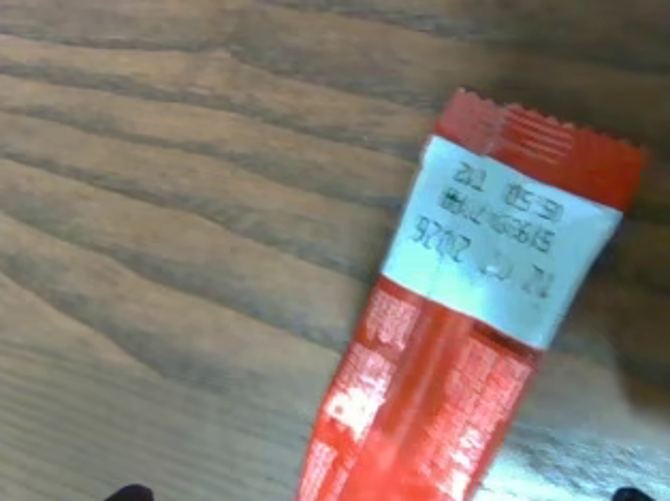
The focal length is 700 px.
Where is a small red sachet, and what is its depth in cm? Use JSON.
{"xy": [525, 184], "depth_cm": 11.1}
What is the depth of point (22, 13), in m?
0.16
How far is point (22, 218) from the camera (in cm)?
16.4
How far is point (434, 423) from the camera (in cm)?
12.0
